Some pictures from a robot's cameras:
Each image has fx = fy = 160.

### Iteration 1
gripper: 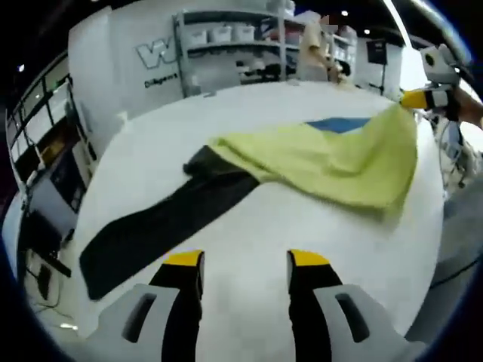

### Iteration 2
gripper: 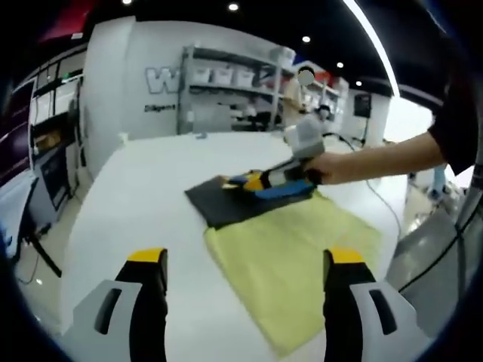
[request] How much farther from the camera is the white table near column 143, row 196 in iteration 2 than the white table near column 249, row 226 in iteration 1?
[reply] 16.9 cm
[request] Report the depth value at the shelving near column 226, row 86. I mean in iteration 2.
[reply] 201.5 cm
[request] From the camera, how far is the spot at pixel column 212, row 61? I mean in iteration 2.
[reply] 218.3 cm
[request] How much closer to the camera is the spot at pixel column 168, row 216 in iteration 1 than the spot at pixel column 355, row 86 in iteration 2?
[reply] 362.2 cm
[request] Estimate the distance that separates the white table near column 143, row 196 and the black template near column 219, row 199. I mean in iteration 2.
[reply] 20.2 cm
